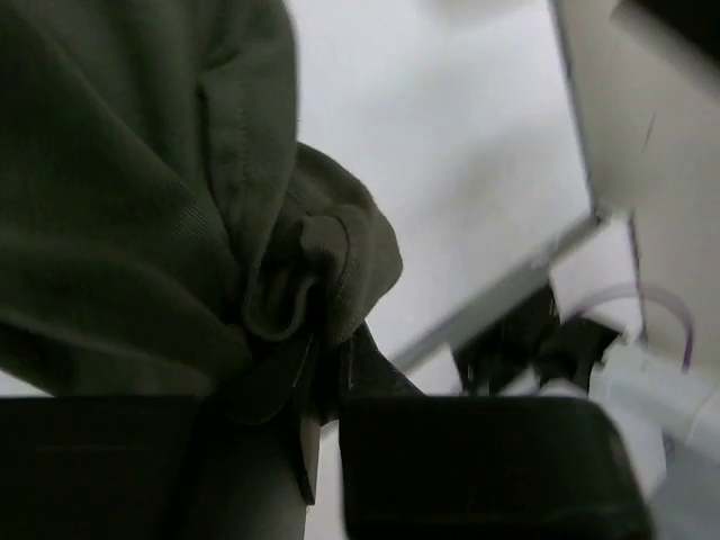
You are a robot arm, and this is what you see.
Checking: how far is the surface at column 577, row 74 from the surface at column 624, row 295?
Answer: ~0.372 m.
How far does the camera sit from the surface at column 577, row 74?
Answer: ~0.637 m.
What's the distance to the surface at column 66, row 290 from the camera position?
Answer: ~0.155 m.
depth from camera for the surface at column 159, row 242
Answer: ~0.156 m.
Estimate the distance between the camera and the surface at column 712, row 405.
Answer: ~0.412 m.
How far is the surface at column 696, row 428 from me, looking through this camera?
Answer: ~0.410 m.
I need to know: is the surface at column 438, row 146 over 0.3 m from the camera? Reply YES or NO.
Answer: YES.
